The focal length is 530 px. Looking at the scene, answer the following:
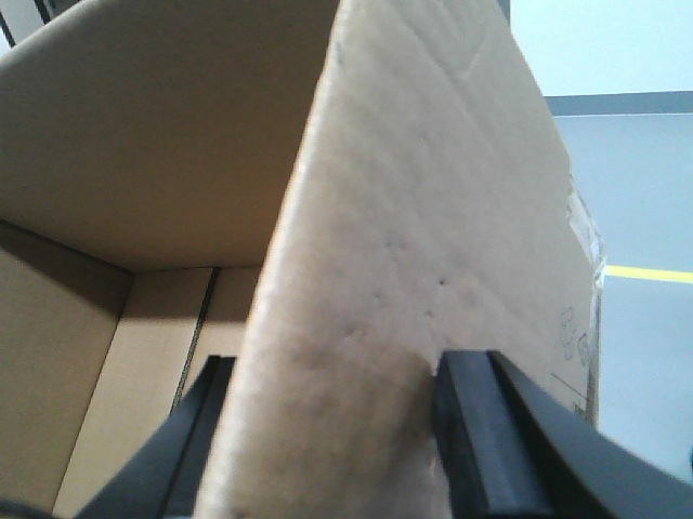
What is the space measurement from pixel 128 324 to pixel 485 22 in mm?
406

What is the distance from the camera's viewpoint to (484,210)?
13.6 centimetres

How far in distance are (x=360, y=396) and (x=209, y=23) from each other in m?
0.135

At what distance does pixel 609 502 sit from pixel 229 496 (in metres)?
0.047

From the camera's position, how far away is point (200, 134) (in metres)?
0.237

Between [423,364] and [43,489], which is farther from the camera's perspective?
[43,489]

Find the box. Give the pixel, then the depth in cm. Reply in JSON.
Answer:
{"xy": [413, 216], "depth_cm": 10.8}

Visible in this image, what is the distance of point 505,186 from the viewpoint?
0.479ft

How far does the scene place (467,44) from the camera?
12.9 centimetres

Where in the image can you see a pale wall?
(606, 43)

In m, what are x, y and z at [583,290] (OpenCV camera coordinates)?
(0.095, 0.019, 0.217)

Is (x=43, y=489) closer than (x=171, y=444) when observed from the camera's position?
No

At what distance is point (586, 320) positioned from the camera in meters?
0.226

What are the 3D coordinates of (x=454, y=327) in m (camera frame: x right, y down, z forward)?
(0.025, 0.019, 0.121)

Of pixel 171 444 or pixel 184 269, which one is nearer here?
pixel 171 444

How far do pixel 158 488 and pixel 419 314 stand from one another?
0.058 metres

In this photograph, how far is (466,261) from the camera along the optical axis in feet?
0.417

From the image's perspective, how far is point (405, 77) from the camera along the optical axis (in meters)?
0.107

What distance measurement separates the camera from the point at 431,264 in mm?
114
